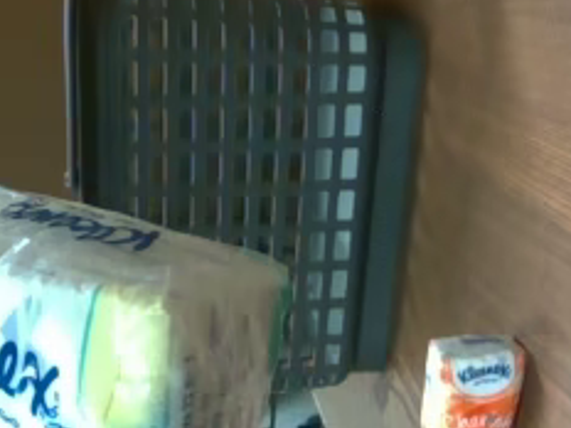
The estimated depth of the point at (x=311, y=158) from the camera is 67 cm.
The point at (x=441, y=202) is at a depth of 62 cm.
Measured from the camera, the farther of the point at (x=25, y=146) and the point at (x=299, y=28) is the point at (x=25, y=146).
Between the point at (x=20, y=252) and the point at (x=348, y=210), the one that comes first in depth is the point at (x=20, y=252).
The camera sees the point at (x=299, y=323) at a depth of 72 cm.
